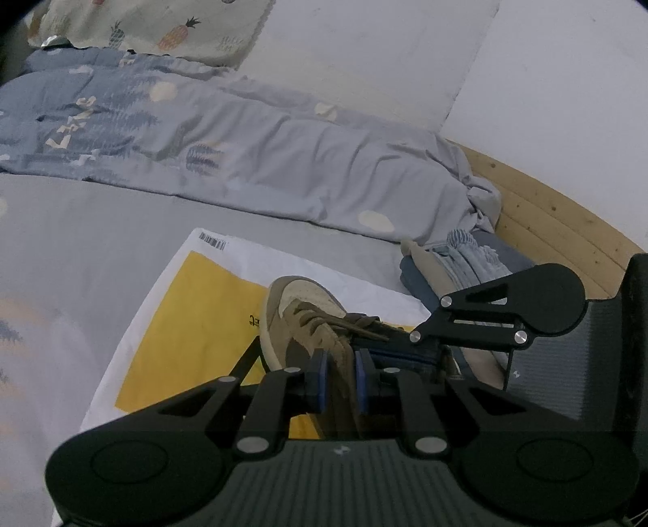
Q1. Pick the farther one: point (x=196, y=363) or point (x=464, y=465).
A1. Point (x=196, y=363).

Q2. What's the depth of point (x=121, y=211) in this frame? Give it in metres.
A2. 0.333 m.

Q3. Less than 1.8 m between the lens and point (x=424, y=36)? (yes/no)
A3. Yes.

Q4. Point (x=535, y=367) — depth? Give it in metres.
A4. 0.124 m.

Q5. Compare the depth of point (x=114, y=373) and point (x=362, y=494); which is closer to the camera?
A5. Point (x=362, y=494).

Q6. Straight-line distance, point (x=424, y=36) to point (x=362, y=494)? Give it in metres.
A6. 1.682 m.

